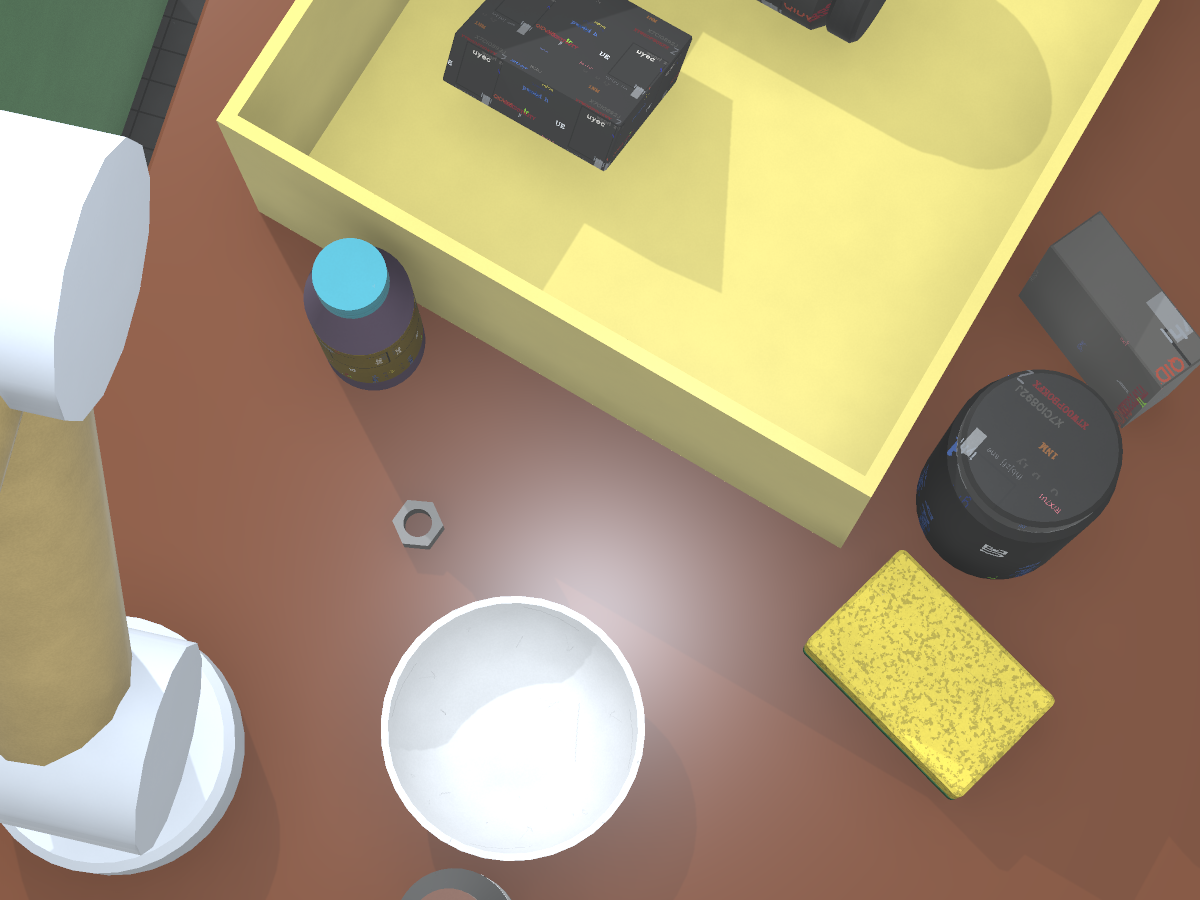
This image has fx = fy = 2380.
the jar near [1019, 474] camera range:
917 millimeters
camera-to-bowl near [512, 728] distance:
1014 millimeters
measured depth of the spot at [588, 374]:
996 millimeters
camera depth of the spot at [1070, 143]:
946 millimeters
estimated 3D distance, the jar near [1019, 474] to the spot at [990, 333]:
151 millimeters
